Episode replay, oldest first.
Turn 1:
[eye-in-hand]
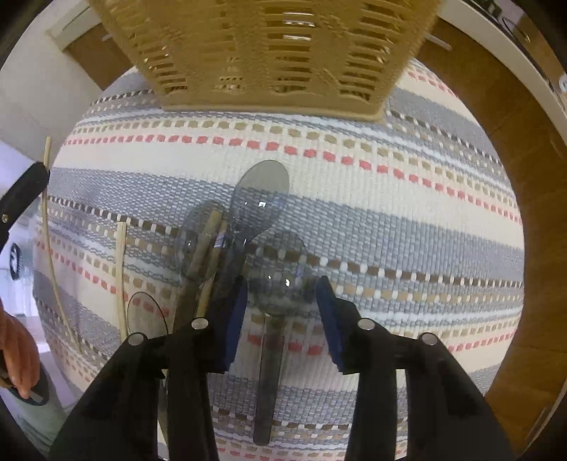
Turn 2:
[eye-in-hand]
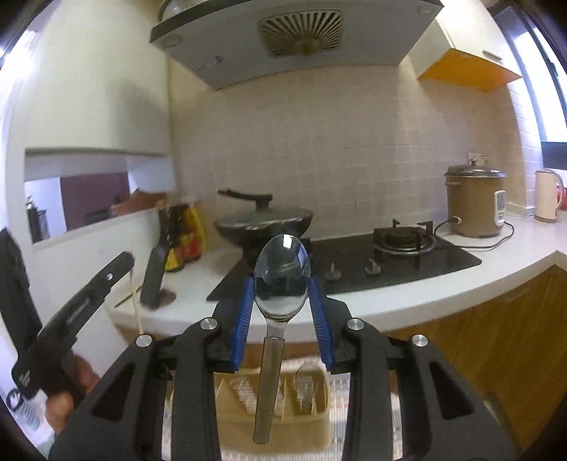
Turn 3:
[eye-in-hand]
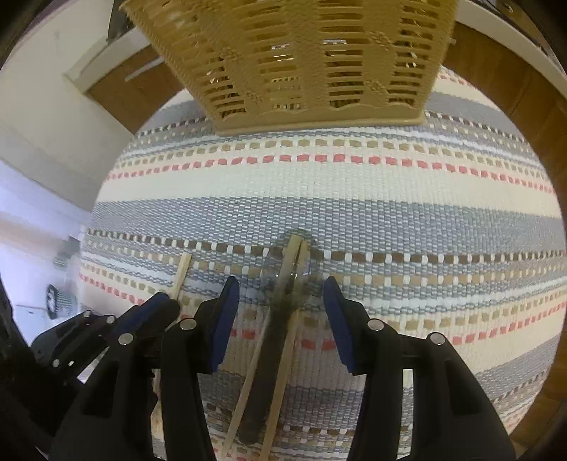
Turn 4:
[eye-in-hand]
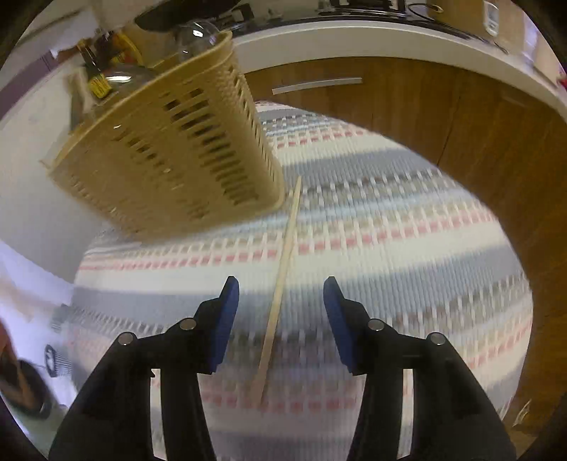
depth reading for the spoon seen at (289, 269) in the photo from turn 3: 0.133 m.
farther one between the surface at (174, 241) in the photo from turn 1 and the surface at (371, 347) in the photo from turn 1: The surface at (174, 241) in the photo from turn 1.
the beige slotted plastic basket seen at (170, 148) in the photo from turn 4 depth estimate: 0.135 m.
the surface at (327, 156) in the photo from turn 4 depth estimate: 0.205 m.
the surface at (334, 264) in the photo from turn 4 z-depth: 0.154 m.
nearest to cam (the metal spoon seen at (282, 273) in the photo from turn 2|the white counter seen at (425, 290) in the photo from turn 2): The metal spoon.
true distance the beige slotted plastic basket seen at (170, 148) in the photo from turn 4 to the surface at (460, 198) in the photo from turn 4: 0.252 m.
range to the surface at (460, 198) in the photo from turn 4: 0.154 m.
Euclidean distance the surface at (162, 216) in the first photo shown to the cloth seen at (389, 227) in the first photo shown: 0.154 m.
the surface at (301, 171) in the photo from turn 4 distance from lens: 0.203 m.
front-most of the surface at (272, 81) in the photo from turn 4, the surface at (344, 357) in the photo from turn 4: The surface at (344, 357) in the photo from turn 4.
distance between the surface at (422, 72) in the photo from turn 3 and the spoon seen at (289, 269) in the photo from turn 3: 0.159 m.
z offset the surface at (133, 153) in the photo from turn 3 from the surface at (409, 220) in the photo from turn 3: 0.078 m.
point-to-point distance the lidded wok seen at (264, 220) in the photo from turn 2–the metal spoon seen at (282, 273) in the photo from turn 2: 0.424 m.
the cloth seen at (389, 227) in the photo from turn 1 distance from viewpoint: 0.131 m.
